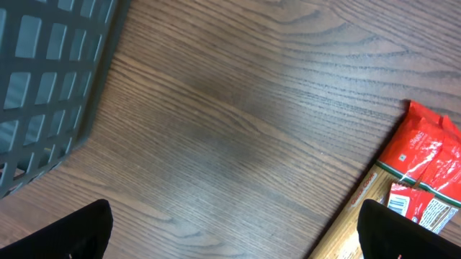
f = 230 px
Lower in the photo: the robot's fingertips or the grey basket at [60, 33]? The robot's fingertips are lower in the photo.
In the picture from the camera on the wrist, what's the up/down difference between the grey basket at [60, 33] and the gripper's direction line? Around 0.062m up, I think.
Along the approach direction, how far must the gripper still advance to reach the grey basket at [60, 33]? Approx. 0.109m.
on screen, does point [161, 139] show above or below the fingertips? In the photo, point [161, 139] is above the fingertips.
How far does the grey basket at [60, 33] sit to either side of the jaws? Probably 0.123m to the left.
